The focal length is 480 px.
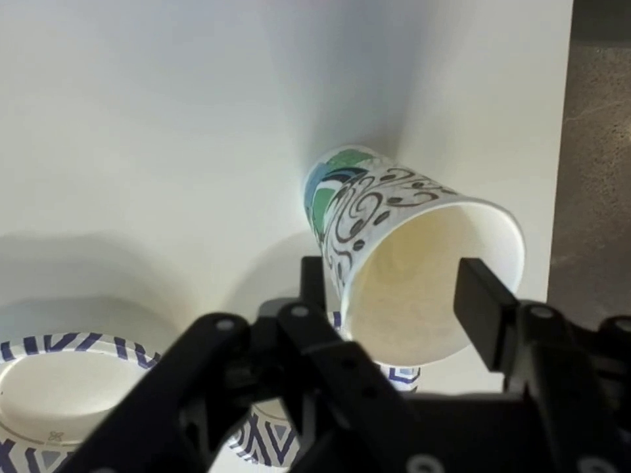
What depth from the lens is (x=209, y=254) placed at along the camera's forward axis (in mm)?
297

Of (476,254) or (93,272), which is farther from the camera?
(93,272)

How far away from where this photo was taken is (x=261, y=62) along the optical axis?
25.2cm

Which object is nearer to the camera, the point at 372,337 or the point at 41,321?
the point at 372,337

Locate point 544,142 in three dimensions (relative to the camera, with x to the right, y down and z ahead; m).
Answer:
(0.155, -0.064, 0.333)

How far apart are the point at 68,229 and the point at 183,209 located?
6.3 cm

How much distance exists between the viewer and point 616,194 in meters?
1.477

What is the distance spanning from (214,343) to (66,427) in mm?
286

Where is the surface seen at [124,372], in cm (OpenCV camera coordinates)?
(-12.8, 9.2, 32.1)

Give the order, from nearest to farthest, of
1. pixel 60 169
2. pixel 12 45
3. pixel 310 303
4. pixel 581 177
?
pixel 310 303 < pixel 12 45 < pixel 60 169 < pixel 581 177

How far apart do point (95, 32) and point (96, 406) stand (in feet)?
0.796

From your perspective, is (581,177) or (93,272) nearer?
(93,272)

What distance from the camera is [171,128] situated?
0.254 m

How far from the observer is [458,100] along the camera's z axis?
0.975 ft

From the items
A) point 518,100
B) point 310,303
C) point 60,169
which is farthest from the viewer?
point 518,100

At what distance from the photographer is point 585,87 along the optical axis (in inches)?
49.71

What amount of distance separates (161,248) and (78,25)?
0.125 meters

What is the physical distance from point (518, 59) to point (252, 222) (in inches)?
7.46

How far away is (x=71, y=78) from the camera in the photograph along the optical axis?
0.748 ft

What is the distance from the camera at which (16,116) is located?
22.8 cm

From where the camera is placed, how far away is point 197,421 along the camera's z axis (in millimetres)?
93

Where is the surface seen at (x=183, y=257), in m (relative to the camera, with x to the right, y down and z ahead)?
(-0.081, 0.013, 0.293)

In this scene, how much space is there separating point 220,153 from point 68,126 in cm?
7.7
